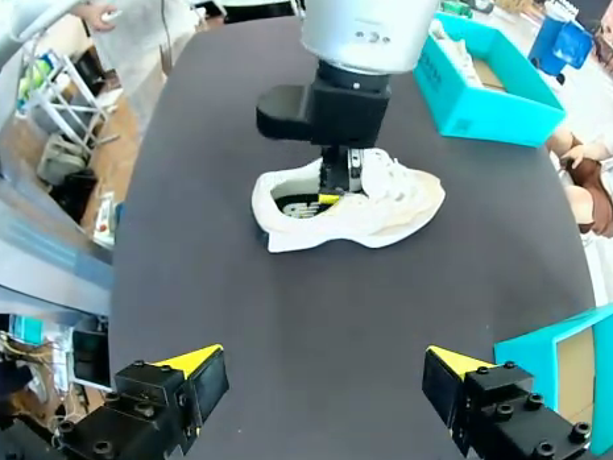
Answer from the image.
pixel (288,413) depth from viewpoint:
32.5 cm
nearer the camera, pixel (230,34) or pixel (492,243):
Pixel (492,243)
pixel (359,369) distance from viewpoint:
34.5 cm
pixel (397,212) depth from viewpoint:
36.9 cm
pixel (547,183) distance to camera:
45.0 cm
